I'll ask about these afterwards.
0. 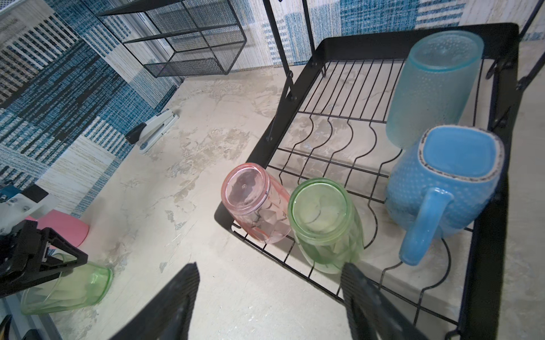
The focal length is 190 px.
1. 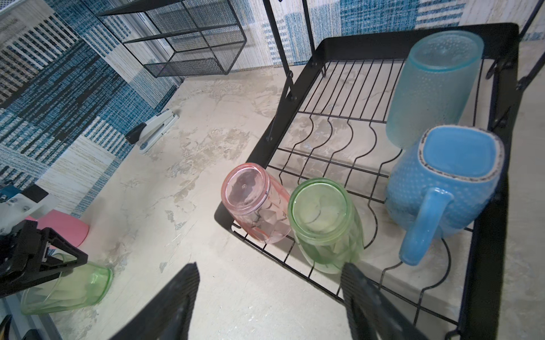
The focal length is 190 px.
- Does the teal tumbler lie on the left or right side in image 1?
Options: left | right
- right
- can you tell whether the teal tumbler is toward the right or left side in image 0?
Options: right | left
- right
